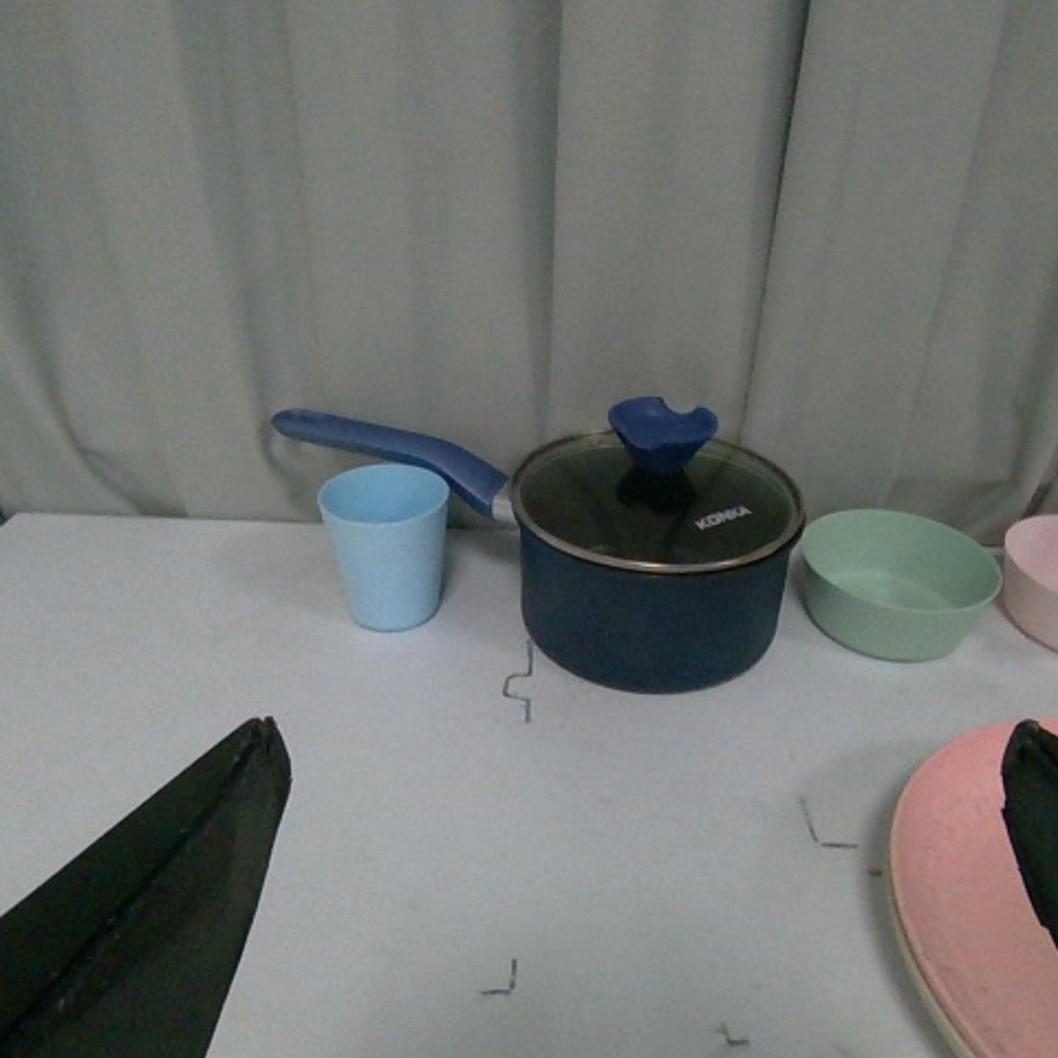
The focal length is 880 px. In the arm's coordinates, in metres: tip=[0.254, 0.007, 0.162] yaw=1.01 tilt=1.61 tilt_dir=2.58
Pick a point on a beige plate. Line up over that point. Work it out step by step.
Beige plate: at (904, 955)
Spot straight below the gripper: below the picture
Error right in the picture ≈ 0.138 m
Error up in the picture ≈ 0.145 m
Picture right, in the arm's axes = (cos(yaw), sin(yaw)) = (cos(1.01), sin(1.01)) = (0.532, 0.847)
Picture up, in the arm's axes = (-sin(yaw), cos(yaw)) = (-0.847, 0.532)
Move = error right * picture right + error up * picture up = 0.138 * (0.532, 0.847) + 0.145 * (-0.847, 0.532) = (-0.049, 0.194) m
New position = tip + move = (0.254, 0.007) + (-0.049, 0.194) = (0.205, 0.201) m
Distance to move = sqrt((-0.049)^2 + 0.194^2) = 0.200 m
Already lined up (within 0.02 m)? 0.200 >= 0.02, so no
